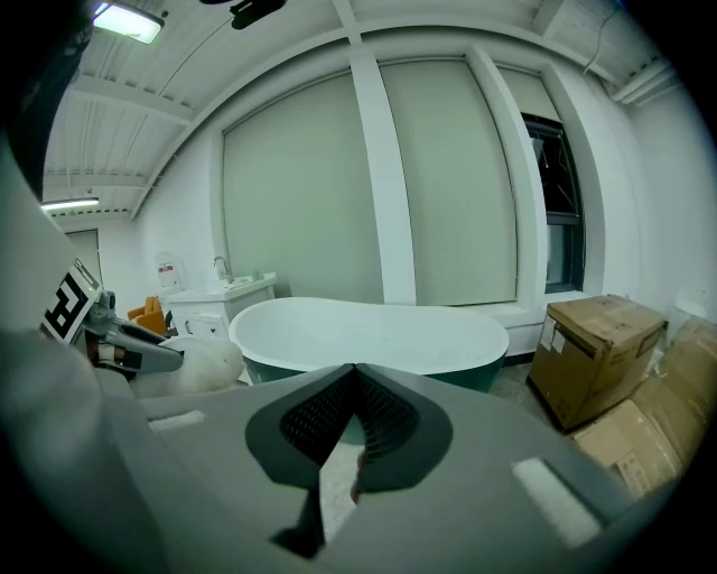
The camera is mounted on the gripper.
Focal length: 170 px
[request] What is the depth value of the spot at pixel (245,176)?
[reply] 127.0 centimeters
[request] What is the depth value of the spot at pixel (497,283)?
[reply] 98.4 centimeters
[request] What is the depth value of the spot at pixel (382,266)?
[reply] 102.3 centimeters
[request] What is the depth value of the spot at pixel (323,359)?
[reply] 101.1 centimeters
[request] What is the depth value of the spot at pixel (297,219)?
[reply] 123.6 centimeters
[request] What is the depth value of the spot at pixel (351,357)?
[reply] 103.0 centimeters
